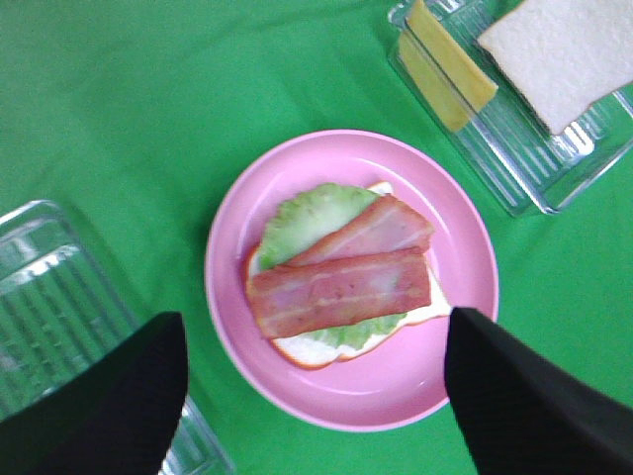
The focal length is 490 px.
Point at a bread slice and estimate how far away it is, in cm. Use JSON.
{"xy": [564, 51], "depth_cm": 40.0}
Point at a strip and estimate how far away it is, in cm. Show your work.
Location: (346, 291)
Edge pixels: (252, 307), (426, 272)
Apparent size = √((426 − 252)² + (307 − 272)²) = 177 px
True size ≈ 12.5 cm
Depth = focal length × true size / apparent size = 490 × 12.5 / 177 = 34.6 cm
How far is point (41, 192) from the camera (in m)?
0.332
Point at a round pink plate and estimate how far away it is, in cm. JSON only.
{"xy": [383, 390], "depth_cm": 34.6}
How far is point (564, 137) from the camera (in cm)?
44.5
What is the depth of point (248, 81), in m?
0.385
